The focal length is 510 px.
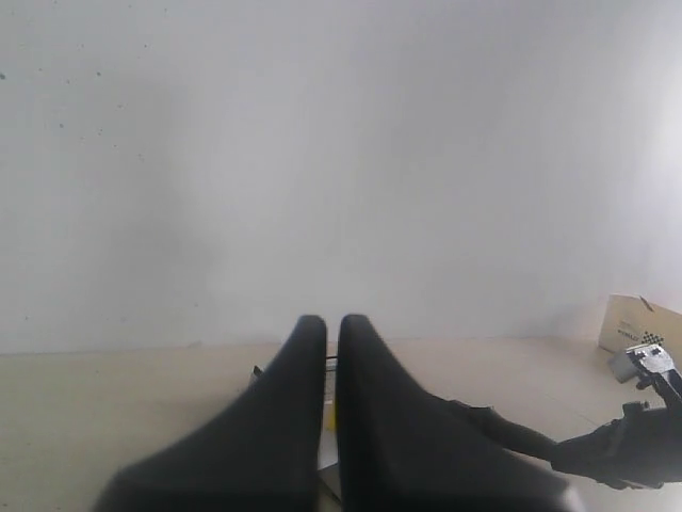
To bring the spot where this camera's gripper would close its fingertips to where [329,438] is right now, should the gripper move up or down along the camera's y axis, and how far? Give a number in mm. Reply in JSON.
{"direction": "down", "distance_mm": 196}

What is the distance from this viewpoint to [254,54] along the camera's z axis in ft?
2.204

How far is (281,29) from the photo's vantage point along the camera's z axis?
2.238ft

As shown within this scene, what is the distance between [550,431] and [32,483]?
0.702 meters

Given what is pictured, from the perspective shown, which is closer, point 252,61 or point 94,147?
point 94,147

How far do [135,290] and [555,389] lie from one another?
77.9cm

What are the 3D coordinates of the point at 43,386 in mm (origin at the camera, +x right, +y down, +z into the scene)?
(-327, 173, 584)

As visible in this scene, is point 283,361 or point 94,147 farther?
point 94,147

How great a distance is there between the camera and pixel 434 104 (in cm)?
87.6

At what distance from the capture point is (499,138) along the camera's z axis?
997 mm

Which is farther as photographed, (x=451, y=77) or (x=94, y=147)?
(x=451, y=77)

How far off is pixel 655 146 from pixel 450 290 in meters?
0.744

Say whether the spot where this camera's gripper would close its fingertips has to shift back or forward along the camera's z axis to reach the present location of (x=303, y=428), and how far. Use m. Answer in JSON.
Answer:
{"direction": "back", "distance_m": 0.052}

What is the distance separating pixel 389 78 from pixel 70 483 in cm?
66.2

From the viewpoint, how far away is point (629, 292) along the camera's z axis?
1.526 meters

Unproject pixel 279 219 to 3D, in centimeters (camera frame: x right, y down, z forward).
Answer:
(-8.2, -2.1, 77.7)

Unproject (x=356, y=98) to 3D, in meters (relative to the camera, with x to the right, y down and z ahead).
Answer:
(0.035, -0.205, 0.783)

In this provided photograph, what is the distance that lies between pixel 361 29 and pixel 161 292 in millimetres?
470

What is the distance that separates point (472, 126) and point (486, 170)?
4.06 inches

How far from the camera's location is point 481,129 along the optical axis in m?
0.961

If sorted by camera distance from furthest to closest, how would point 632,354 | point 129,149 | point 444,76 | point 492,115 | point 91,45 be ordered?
1. point 492,115
2. point 444,76
3. point 129,149
4. point 91,45
5. point 632,354

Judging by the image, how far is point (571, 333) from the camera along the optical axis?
54.32 inches

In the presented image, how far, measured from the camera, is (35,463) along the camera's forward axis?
1.541ft

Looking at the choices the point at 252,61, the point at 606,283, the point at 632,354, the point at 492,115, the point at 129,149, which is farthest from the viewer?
the point at 606,283

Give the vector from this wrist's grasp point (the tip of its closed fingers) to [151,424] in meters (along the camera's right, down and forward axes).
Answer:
(-0.199, 0.181, 0.446)

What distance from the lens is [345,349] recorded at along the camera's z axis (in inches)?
3.91

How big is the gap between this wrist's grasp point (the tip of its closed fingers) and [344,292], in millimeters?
785
